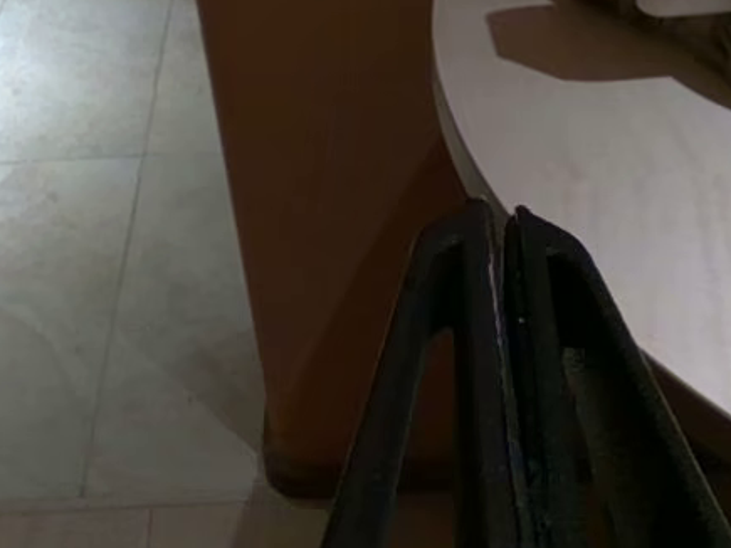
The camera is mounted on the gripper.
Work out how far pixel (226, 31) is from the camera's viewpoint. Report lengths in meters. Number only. 0.83
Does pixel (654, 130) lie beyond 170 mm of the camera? yes
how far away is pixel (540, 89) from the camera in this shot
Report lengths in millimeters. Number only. 440
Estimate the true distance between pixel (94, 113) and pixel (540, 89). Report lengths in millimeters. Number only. 1455
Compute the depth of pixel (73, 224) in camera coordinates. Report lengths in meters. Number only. 1.60
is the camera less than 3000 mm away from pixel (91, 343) yes
